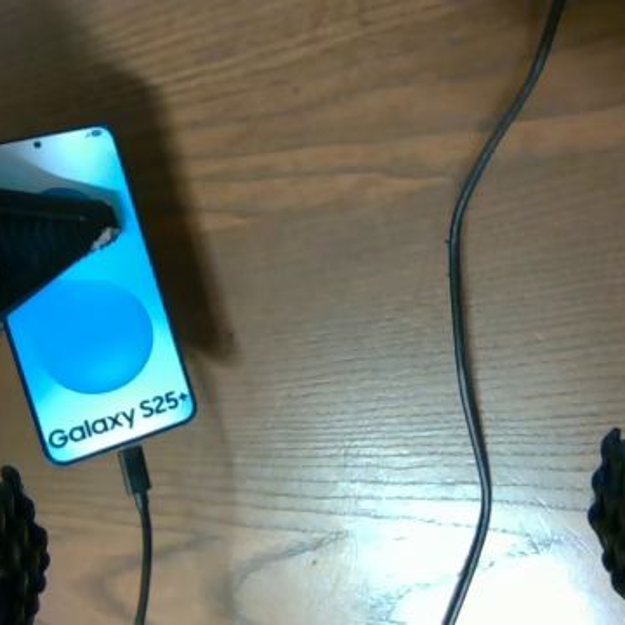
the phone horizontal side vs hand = left
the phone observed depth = 10.8 inches
